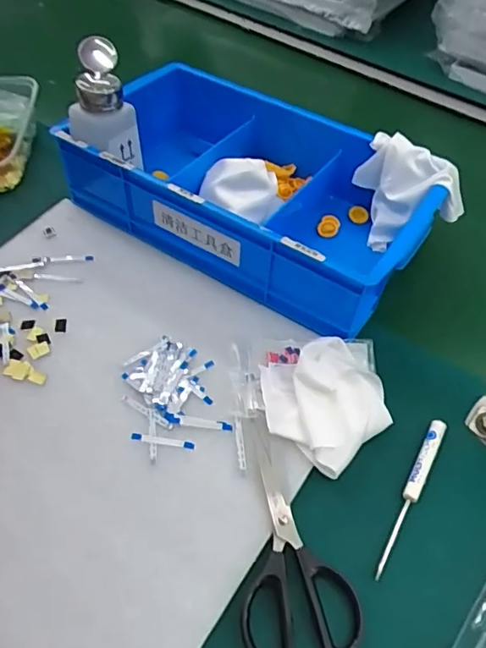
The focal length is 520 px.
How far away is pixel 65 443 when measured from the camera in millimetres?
418

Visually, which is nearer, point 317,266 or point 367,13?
point 317,266

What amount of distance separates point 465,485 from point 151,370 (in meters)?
0.265

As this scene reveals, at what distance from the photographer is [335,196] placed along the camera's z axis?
1.976 feet

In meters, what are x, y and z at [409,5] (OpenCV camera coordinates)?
(0.287, -0.551, 0.897)

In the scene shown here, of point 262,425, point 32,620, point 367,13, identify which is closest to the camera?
point 32,620

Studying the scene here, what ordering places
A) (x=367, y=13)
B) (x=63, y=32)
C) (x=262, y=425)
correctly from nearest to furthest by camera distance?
(x=262, y=425) → (x=367, y=13) → (x=63, y=32)

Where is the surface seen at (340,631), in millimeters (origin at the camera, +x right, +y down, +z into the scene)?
(64, 200, 338)

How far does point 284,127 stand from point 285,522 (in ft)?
1.422

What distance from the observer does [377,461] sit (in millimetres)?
398

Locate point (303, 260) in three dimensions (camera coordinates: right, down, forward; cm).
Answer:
(5.0, -5.3, 43.0)

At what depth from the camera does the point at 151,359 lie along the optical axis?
45.2 cm

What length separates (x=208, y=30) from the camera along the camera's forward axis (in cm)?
104.6

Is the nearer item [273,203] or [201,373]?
[201,373]

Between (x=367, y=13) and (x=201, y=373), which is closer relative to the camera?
(x=201, y=373)

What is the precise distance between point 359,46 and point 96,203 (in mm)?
547

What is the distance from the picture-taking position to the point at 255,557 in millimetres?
362

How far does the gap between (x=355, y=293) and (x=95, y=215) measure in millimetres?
326

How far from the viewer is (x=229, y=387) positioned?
0.432 meters

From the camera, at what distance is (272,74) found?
100.2cm

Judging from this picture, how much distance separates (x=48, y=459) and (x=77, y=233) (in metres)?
0.258

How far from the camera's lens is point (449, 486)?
1.278ft

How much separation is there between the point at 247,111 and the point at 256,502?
1.494 feet
